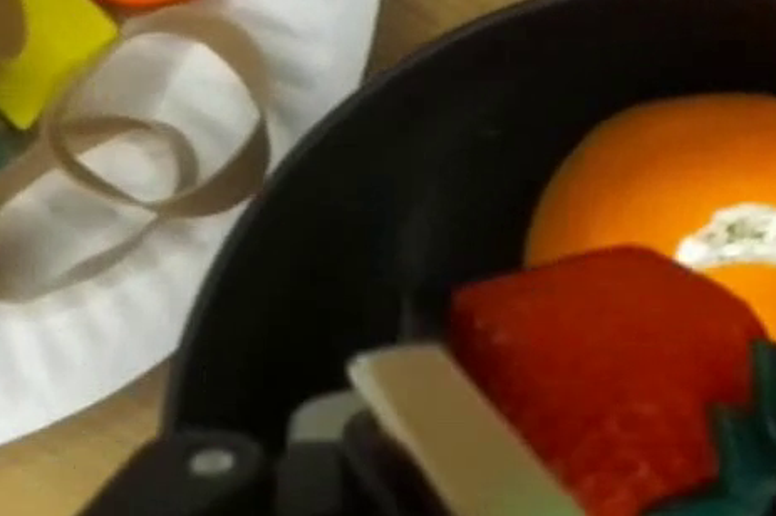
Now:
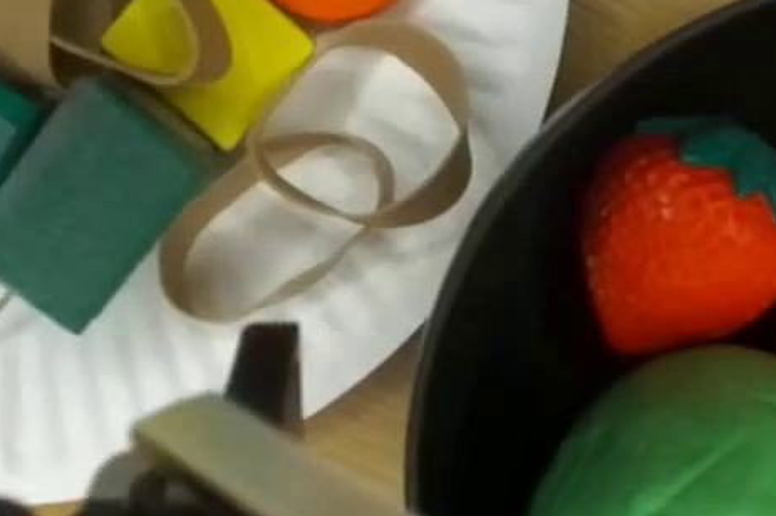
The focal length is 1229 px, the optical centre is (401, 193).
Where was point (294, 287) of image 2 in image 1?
[85, 270]
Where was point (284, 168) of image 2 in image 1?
[85, 152]
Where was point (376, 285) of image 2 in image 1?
[172, 272]
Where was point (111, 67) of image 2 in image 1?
out of view
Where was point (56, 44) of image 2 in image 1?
out of view
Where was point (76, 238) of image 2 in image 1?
out of view
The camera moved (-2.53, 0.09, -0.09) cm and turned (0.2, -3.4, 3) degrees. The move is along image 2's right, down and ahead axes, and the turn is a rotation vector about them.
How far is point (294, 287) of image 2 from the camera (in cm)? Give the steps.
Match in image 1: (85, 270)
Lens distortion: small
With the camera's turn undone = (85, 270) rotated by (-0.2, 3.4, -3) degrees = (166, 288)
Parallax in x = 166 − 294 = -128 px
Pixels from centre = 166 − 401 = -235 px
Depth = (focal length × move right − pixels from centre × move ahead) ÷ parallax = (1229 × (-2.53) − (-235) × (-0.09)) ÷ (-128) = (-3109.37 − 21.15) ÷ (-128) = -3130.52 ÷ (-128) = 24.5 cm
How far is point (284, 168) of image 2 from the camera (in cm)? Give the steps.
Match in image 1: (85, 152)
Lens distortion: small
With the camera's turn undone = (85, 152) rotated by (-0.2, 3.4, -3) degrees = (160, 171)
Parallax in x = 160 − 284 = -124 px
Pixels from centre = 160 − 401 = -241 px
Depth = (focal length × move right − pixels from centre × move ahead) ÷ parallax = (1229 × (-2.53) − (-241) × (-0.09)) ÷ (-124) = (-3109.37 − 21.69) ÷ (-124) = -3131.06 ÷ (-124) = 25.3 cm
